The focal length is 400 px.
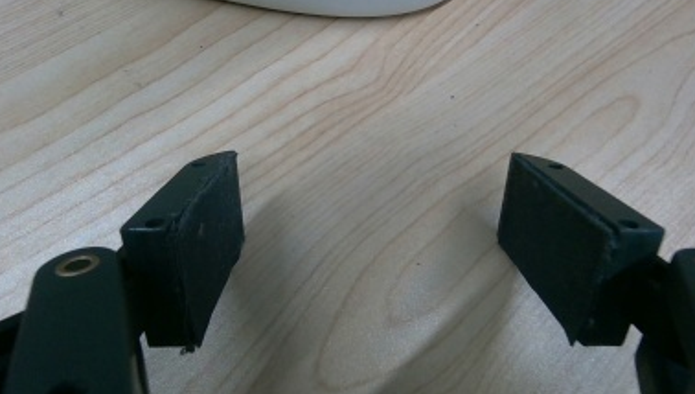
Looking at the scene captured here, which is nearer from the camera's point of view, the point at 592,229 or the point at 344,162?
the point at 592,229

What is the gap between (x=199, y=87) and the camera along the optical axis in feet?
0.414

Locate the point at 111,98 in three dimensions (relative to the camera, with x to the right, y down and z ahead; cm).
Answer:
(-7.4, -3.1, 12.4)

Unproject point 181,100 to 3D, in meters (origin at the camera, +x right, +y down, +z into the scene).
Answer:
(-0.052, -0.030, 0.124)

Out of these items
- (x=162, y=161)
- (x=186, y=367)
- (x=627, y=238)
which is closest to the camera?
(x=627, y=238)

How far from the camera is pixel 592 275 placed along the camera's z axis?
0.220 feet

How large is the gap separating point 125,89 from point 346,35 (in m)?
0.074

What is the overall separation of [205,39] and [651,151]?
147mm

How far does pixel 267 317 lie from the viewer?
0.322 feet

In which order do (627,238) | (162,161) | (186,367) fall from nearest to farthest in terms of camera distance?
1. (627,238)
2. (186,367)
3. (162,161)

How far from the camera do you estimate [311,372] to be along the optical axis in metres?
0.093

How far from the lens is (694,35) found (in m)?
0.140

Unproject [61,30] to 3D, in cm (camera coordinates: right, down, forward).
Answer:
(-9.9, -5.7, 13.5)

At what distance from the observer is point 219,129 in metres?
0.120

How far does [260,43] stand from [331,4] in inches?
1.08

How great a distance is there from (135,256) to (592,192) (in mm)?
82

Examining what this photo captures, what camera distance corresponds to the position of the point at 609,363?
0.095 meters

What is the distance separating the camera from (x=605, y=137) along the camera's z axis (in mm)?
122

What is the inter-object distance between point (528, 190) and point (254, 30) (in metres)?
0.104

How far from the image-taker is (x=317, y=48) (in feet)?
0.439

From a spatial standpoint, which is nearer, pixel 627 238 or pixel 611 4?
pixel 627 238

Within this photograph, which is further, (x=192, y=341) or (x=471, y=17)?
(x=471, y=17)

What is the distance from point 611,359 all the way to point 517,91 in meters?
0.081
